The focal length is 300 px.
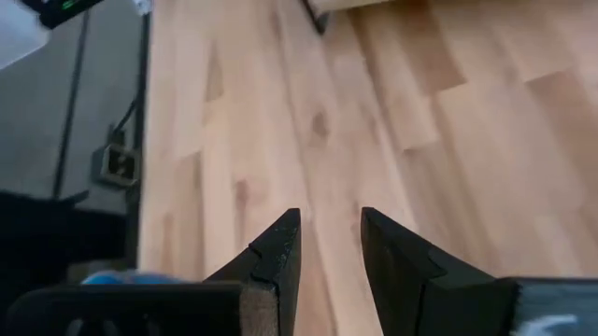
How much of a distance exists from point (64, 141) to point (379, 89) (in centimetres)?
228.6

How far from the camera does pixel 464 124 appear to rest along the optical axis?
28.4cm

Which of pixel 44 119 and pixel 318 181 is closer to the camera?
pixel 318 181

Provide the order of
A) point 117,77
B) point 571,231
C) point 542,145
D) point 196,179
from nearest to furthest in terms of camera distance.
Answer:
point 571,231 → point 542,145 → point 196,179 → point 117,77

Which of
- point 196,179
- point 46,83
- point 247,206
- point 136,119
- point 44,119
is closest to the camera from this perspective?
point 247,206

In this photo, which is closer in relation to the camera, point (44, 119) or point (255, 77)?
point (255, 77)

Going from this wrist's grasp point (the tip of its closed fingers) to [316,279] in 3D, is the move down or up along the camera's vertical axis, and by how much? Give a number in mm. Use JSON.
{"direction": "down", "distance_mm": 85}

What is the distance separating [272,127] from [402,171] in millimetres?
157

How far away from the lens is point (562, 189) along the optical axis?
0.24 meters

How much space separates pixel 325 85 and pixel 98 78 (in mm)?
2222

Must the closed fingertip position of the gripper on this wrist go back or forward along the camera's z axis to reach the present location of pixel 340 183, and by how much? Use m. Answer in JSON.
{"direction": "forward", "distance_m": 0.197}

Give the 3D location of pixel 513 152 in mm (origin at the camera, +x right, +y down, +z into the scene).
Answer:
(181, -14, 262)

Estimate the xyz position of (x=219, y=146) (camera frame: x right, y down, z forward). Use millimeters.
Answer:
(-107, -28, 377)

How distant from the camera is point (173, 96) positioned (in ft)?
1.44

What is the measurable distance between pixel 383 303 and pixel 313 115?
27.9cm

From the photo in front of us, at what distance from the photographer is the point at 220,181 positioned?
358 mm

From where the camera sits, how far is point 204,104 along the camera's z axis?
1.348 feet

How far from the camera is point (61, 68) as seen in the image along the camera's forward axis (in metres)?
2.26

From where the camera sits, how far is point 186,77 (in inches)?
17.40

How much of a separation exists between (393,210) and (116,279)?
0.24 meters

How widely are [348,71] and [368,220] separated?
0.939ft

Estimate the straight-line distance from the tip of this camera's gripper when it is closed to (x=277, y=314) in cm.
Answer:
5.2

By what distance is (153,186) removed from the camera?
39.2 centimetres

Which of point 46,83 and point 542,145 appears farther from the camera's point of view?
point 46,83

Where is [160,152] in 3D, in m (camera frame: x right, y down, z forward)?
(-0.196, -0.022, 0.408)

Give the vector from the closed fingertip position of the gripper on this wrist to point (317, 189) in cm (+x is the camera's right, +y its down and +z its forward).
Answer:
(0.2, 0.2, 20.4)

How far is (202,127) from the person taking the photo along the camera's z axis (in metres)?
0.40
